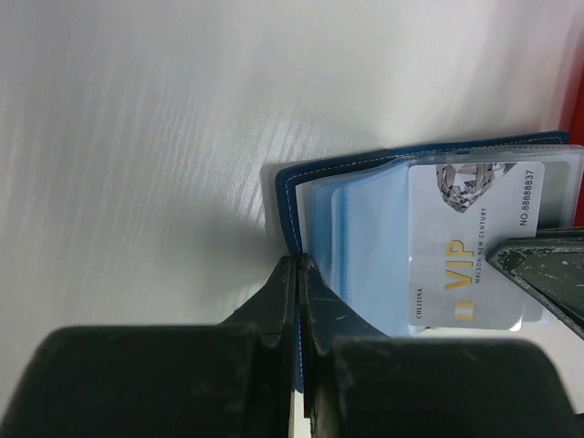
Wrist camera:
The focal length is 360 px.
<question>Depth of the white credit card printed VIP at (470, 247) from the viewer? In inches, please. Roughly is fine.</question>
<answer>6 in</answer>
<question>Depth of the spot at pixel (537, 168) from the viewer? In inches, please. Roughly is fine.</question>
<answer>6 in</answer>
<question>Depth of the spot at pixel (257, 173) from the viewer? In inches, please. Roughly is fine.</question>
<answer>5 in</answer>
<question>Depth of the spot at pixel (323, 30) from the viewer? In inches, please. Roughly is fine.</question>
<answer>5 in</answer>
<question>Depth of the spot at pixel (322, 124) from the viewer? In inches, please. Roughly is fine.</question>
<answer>6 in</answer>
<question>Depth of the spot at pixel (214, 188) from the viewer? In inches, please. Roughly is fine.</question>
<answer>5 in</answer>
